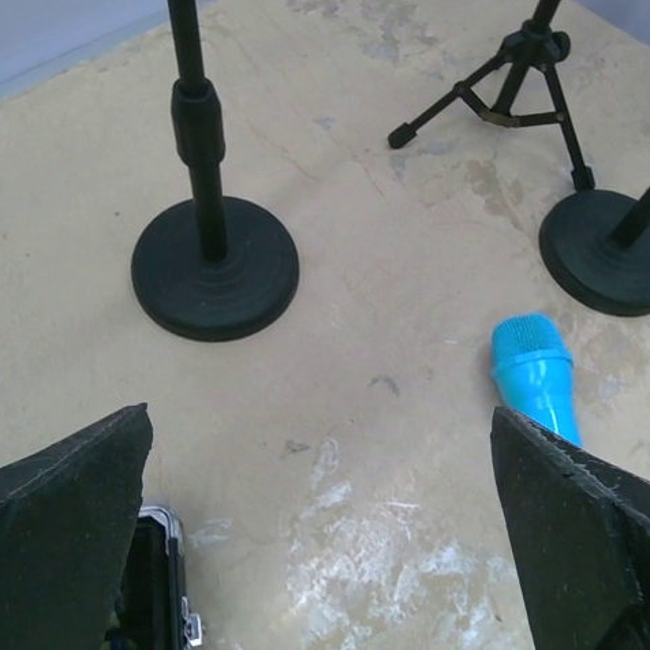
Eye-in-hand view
1. lateral delta fingertips to the black tripod stand at (537,45)
(A) 142 mm right (B) 142 mm left
(A)
2. Tell me how far into the scene the black tripod stand at (537,45) sits, measured from the camera.
(A) 417 mm (B) 665 mm
(A)
